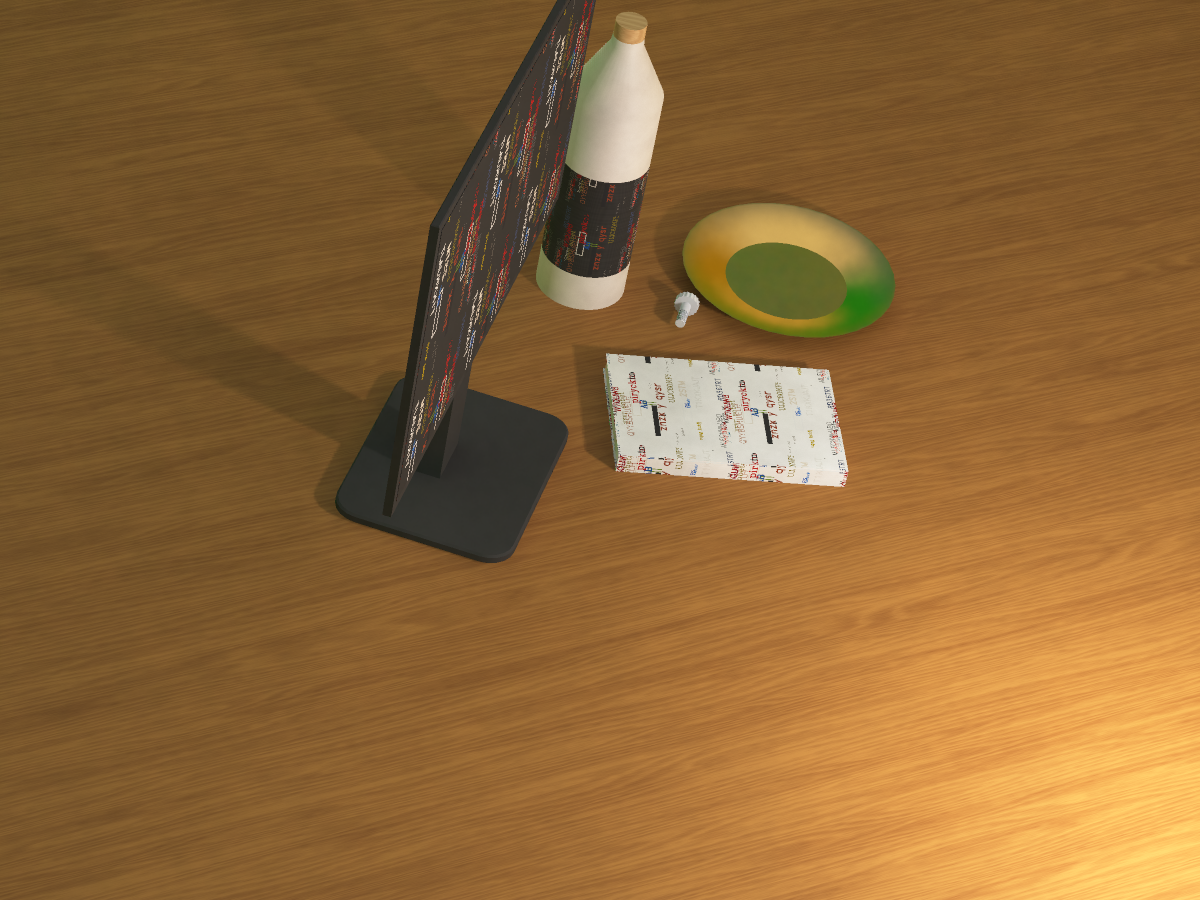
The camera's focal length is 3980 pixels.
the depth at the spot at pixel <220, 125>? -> 4.01m
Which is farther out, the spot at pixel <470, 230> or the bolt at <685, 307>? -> the bolt at <685, 307>
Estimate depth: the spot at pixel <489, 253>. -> 3.46m
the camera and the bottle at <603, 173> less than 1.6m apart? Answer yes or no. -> no
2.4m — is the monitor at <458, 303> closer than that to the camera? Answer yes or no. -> no
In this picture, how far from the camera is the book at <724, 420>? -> 3.75m
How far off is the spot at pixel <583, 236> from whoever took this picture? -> 3.82m
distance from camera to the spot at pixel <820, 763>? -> 3.44m
